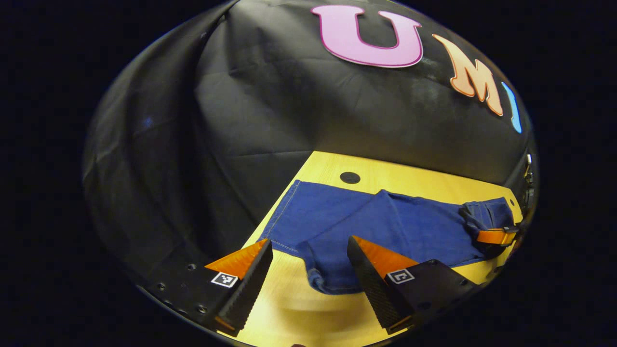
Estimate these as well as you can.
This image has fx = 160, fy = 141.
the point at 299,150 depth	52.2 centimeters.
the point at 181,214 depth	41.3 centimeters.
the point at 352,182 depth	37.2 centimeters.
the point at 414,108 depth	32.0 centimeters.
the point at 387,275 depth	7.0 centimeters.
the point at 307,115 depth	44.3 centimeters.
